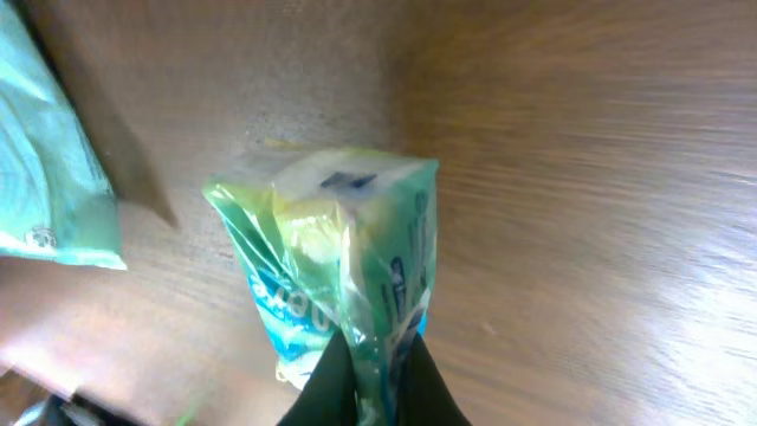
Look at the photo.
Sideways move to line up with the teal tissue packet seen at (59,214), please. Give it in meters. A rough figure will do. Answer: left 0.14
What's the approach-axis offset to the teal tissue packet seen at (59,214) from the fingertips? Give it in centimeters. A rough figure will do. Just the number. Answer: 8
